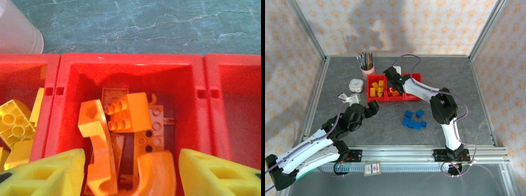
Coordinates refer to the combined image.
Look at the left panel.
Depth-wise, along the approach, the orange legos at pixel (126, 111) lies in front of the fingers by 6.6 centimetres.
Lining my fingers up with the orange legos at pixel (126, 111) takes a sideways move of 0.5 centimetres left.
